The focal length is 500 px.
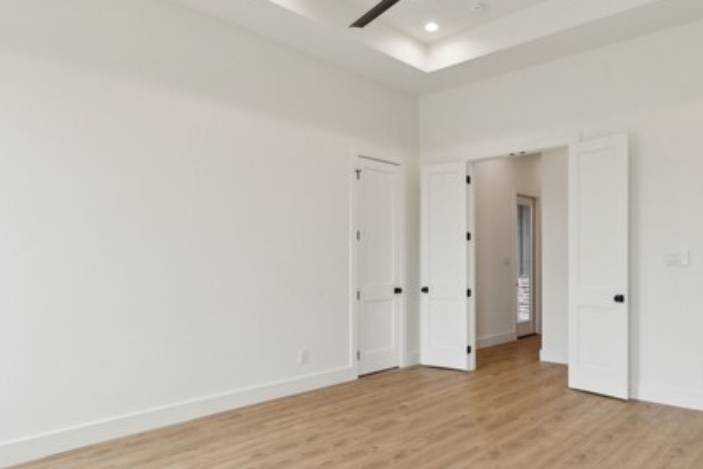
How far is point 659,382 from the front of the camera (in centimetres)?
422

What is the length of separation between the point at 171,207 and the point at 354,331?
90.8 inches

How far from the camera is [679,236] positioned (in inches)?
164

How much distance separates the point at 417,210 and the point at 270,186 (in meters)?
2.13

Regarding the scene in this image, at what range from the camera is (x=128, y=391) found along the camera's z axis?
4.00 meters

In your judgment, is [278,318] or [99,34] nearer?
[99,34]

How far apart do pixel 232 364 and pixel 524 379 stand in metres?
3.04

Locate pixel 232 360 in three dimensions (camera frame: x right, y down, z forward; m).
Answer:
(-1.03, 1.13, 4.58)

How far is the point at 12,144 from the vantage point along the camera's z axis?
3625mm

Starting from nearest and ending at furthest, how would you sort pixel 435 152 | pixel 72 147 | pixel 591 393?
pixel 72 147
pixel 591 393
pixel 435 152

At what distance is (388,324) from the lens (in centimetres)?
593

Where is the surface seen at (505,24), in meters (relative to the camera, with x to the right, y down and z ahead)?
(1.55, -2.08, 4.95)

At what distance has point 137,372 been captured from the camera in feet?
13.3

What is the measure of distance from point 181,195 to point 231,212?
451mm

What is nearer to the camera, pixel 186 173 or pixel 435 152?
pixel 186 173

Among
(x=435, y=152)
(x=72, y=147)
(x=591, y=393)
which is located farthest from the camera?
(x=435, y=152)

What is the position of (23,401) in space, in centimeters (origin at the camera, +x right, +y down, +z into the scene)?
(-214, 111, 355)

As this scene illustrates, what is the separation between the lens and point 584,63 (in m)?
4.94

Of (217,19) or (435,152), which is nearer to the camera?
(217,19)

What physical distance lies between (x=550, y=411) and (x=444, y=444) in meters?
1.22

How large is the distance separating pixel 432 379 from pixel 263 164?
113 inches

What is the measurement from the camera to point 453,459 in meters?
3.19

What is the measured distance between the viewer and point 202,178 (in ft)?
14.7
